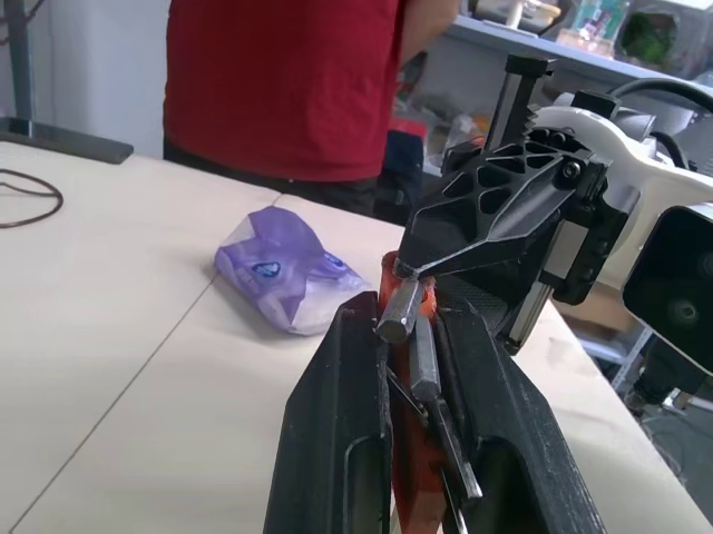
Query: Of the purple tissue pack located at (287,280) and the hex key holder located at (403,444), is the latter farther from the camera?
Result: No
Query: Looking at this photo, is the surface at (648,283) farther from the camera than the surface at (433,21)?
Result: No
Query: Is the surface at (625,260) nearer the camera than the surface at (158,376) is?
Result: Yes
